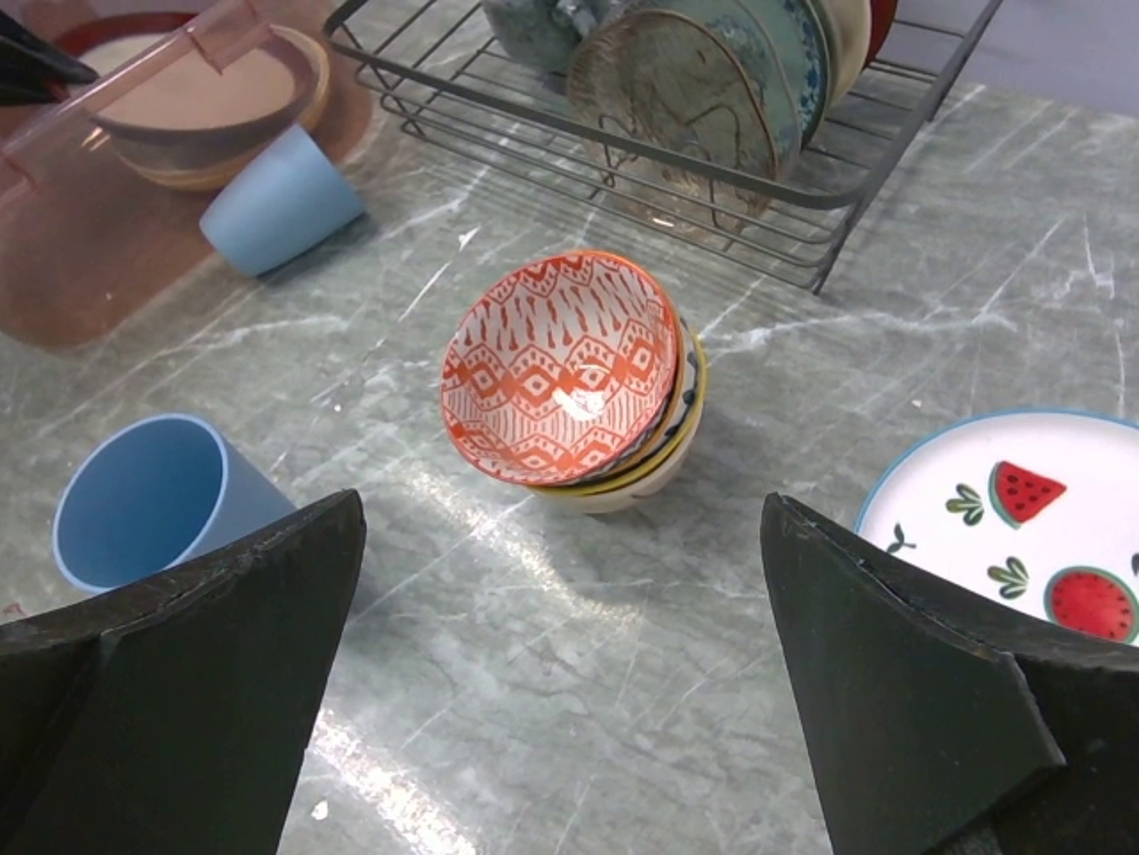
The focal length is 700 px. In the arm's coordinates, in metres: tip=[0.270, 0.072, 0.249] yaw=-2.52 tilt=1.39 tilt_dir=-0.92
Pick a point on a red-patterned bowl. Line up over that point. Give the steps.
Red-patterned bowl: at (559, 366)
Spot straight below the gripper: (667, 690)
Error right in the picture ≈ -0.041 m
Error up in the picture ≈ 0.154 m
Picture right, in the arm's axes = (cos(yaw), sin(yaw)) = (cos(-2.52), sin(-2.52)) = (-0.813, -0.582)
Picture up, in the arm's axes = (-sin(yaw), cos(yaw)) = (0.582, -0.813)
Move = error right · picture right + error up · picture up = -0.041 · (-0.813, -0.582) + 0.154 · (0.582, -0.813) = (0.123, -0.101) m
Target = tip + move = (0.270, 0.072) + (0.123, -0.101) = (0.393, -0.029) m
Distance to move = √(0.123² + (-0.101)²) = 0.159 m
Lined up already (within 0.02 m)? 0.159 ≥ 0.02, so no
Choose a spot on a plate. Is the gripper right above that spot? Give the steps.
Plate: at (1009, 506)
Spot straight below the gripper: (667, 690)
Error right in the picture ≈ 0.183 m
Error up in the picture ≈ 0.084 m
Picture right, in the arm's axes = (cos(yaw), sin(yaw)) = (cos(-2.52), sin(-2.52)) = (-0.813, -0.582)
Picture up, in the arm's axes = (-sin(yaw), cos(yaw)) = (0.582, -0.813)
Move = error right · picture right + error up · picture up = 0.183 · (-0.813, -0.582) + 0.084 · (0.582, -0.813) = (-0.100, -0.175) m
Target = tip + move = (0.270, 0.072) + (-0.100, -0.175) = (0.170, -0.103) m
Distance to move = √((-0.100)² + (-0.175)²) = 0.202 m
Lined up (within 0.02 m)? 0.202 ≥ 0.02, so no
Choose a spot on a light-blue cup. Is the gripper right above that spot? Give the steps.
Light-blue cup: at (164, 494)
Spot straight below the gripper: (667, 690)
Error right in the picture ≈ -0.247 m
Error up in the picture ≈ 0.088 m
Picture right, in the arm's axes = (cos(yaw), sin(yaw)) = (cos(-2.52), sin(-2.52)) = (-0.813, -0.582)
Picture up, in the arm's axes = (-sin(yaw), cos(yaw)) = (0.582, -0.813)
Move = error right · picture right + error up · picture up = -0.247 · (-0.813, -0.582) + 0.088 · (0.582, -0.813) = (0.252, 0.072) m
Target = tip + move = (0.270, 0.072) + (0.252, 0.072) = (0.522, 0.144) m
Distance to move = √(0.252² + 0.072²) = 0.262 m
Lined up (within 0.02 m)? 0.262 ≥ 0.02, so no
